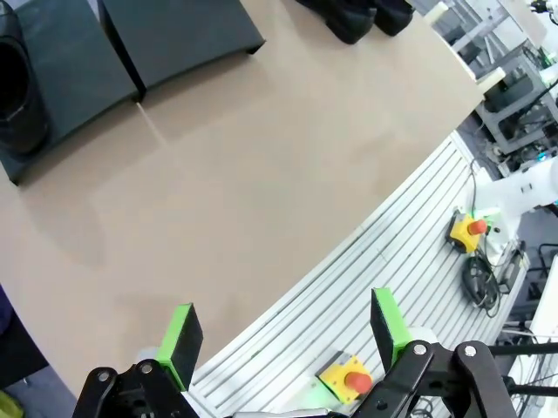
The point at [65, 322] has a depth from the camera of thirty-three centimetres.
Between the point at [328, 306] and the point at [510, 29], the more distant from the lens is the point at [510, 29].
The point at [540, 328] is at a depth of sixty-nine centimetres.
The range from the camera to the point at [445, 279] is seventy-four centimetres.
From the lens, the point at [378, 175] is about fifty-five centimetres away.
